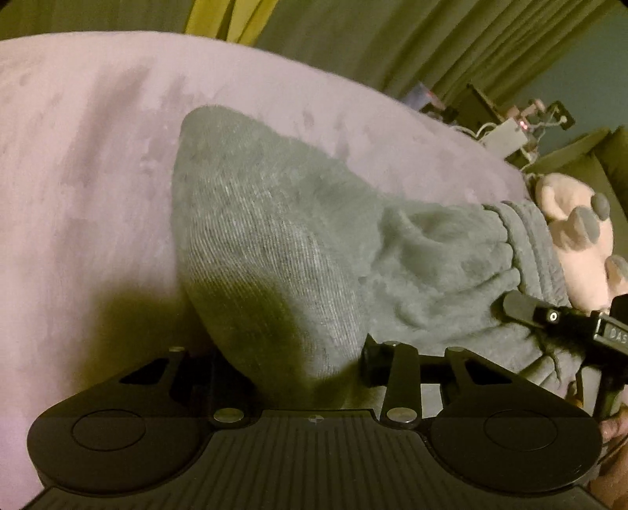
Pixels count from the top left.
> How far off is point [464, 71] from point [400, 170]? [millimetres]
1265 millimetres
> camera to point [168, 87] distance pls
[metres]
0.223 metres
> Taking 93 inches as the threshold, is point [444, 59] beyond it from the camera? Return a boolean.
false
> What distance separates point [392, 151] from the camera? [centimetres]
37.0 centimetres
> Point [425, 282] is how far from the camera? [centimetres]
19.1 centimetres
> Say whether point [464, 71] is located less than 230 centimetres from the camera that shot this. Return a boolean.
true
